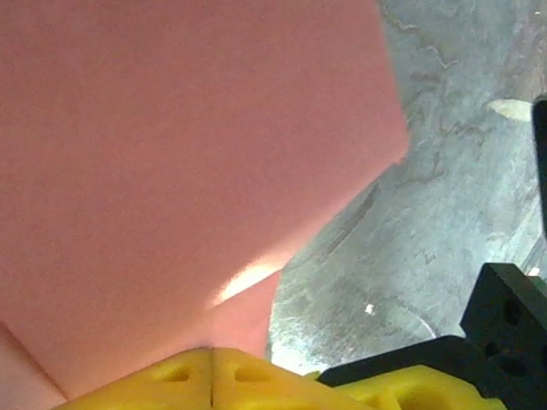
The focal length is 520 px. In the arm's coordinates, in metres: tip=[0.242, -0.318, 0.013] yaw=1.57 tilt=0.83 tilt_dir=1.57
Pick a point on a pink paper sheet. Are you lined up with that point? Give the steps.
Pink paper sheet: pixel (111, 74)
Going straight down, the gripper lands at: (200, 373)
Gap right in the image ≈ -0.015 m
Gap up in the image ≈ 0.058 m
Image right, in the arm's axes = (cos(yaw), sin(yaw)) = (cos(1.57), sin(1.57)) = (0.001, 1.000)
Image up, in the arm's axes = (-sin(yaw), cos(yaw)) = (-1.000, 0.001)
Move = gap right · image right + gap up · image up = -0.015 · (0.001, 1.000) + 0.058 · (-1.000, 0.001) = (-0.058, -0.015) m
Target = tip + move = (0.242, -0.318) + (-0.058, -0.015) = (0.184, -0.333) m
Length of the move = √((-0.058)² + (-0.015)²) = 0.060 m
Lined up (within 0.02 m)? 0.060 ≥ 0.02, so no
